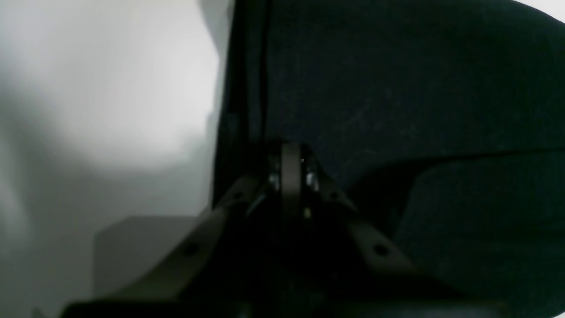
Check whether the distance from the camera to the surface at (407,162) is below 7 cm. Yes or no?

No

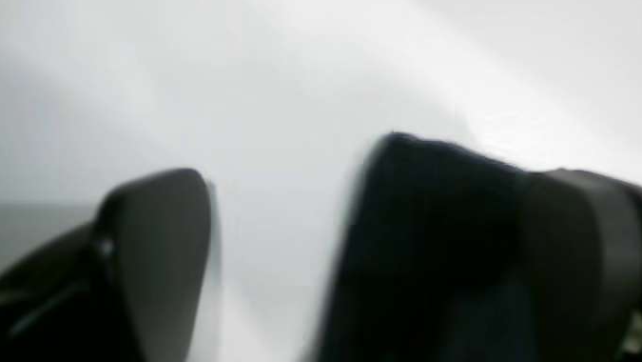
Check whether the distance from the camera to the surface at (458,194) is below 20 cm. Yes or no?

Yes

